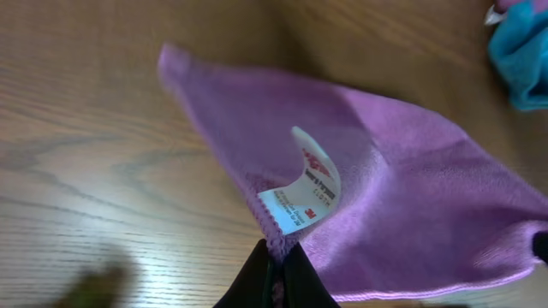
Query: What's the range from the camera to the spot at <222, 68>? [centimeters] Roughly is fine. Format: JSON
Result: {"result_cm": 31}
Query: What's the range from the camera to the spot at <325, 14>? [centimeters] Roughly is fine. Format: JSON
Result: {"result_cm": 35}
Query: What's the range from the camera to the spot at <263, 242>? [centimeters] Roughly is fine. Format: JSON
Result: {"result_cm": 9}
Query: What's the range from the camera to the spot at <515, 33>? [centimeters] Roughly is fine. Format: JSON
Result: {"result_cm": 42}
